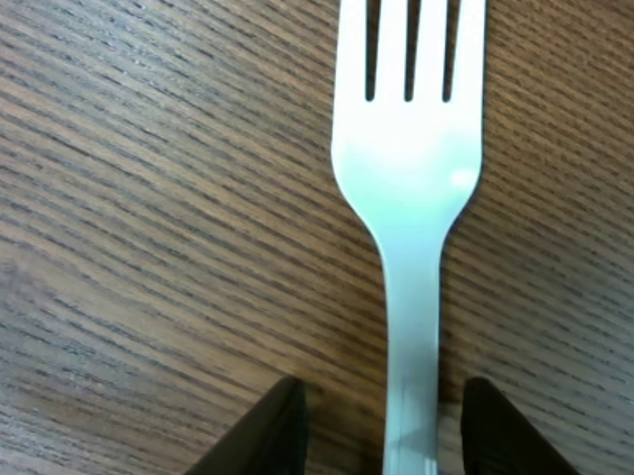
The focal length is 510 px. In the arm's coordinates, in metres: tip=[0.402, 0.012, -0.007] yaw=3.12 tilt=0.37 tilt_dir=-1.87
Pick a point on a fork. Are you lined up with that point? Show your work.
Fork: pixel (408, 142)
Spot straight below the gripper: (382, 391)
Error right in the picture ≈ 0.004 m
Error up in the picture ≈ 0.049 m
Picture right, in the arm's axes = (cos(yaw), sin(yaw)) = (cos(3.12), sin(3.12)) = (-1.000, 0.022)
Picture up, in the arm's axes = (-sin(yaw), cos(yaw)) = (-0.022, -1.000)
Move = error right * picture right + error up * picture up = 0.004 * (-1.000, 0.022) + 0.049 * (-0.022, -1.000) = (-0.005, -0.049) m
New position = tip + move = (0.402, 0.012) + (-0.005, -0.049) = (0.397, -0.037) m
Distance to move = sqrt((-0.005)^2 + (-0.049)^2) = 0.049 m
Lined up (within 0.02 m)? 0.049 >= 0.02, so no
